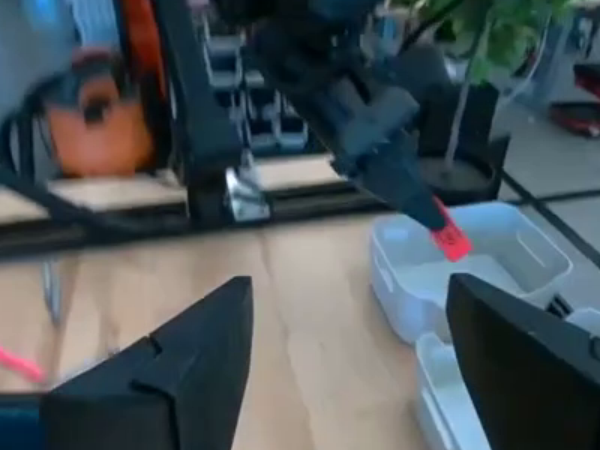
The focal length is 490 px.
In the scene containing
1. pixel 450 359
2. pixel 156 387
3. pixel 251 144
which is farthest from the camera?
pixel 251 144

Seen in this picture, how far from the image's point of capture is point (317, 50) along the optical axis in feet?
1.150

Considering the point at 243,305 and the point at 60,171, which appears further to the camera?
the point at 60,171

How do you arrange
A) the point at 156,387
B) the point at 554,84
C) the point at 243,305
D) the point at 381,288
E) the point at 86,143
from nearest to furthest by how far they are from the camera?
1. the point at 156,387
2. the point at 243,305
3. the point at 381,288
4. the point at 86,143
5. the point at 554,84

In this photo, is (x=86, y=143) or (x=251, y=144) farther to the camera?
(x=251, y=144)

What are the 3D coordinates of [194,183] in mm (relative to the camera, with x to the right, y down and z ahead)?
(-141, -55, 646)

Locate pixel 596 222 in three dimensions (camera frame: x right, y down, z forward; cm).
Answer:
(131.9, -1.1, 214.4)

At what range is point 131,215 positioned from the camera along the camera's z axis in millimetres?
689

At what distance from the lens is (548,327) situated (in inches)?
3.06

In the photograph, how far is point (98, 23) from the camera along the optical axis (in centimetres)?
245.6

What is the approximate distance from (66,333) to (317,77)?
397 millimetres

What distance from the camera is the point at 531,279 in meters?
0.571

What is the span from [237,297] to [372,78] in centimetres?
29.7

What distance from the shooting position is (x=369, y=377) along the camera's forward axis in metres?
0.493

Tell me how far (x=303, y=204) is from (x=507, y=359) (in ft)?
2.088

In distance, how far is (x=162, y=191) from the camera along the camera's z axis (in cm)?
74.4

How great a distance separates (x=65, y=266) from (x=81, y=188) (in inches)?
7.04

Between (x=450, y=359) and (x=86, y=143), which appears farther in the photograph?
(x=86, y=143)

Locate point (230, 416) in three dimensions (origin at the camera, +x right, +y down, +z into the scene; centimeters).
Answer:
(-1.2, 3.4, 8.7)

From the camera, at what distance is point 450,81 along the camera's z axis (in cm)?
37.1

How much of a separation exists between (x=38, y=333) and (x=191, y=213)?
23.9 centimetres

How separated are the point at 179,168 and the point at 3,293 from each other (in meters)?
0.258

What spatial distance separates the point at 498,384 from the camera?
84 mm
